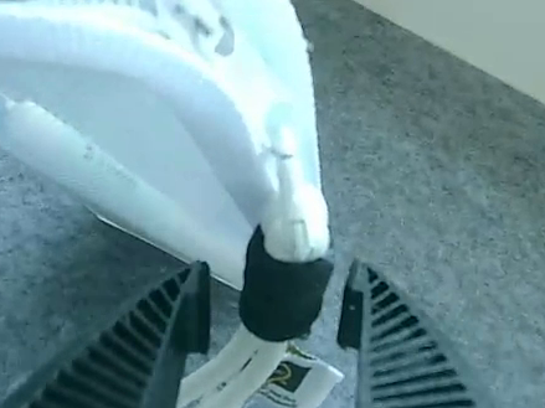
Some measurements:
the depth at the spot at (505,208) in cm?
Answer: About 33.1cm.
the depth at the spot at (42,323) in cm?
Answer: About 24.1cm.
the depth at the spot at (160,383) in cm?
Answer: About 9.9cm.
the depth at the spot at (355,304) in cm?
Answer: About 11.8cm.
the depth at the spot at (279,134) in cm?
Answer: About 9.9cm.
the depth at the spot at (392,118) in cm?
Answer: About 36.2cm.
distance camera the spot at (505,195)
In cm, please.
Answer: About 33.8cm.
Judging from the image, how far is the spot at (355,304) from the spot at (505,208) in cm?
Answer: About 24.4cm.
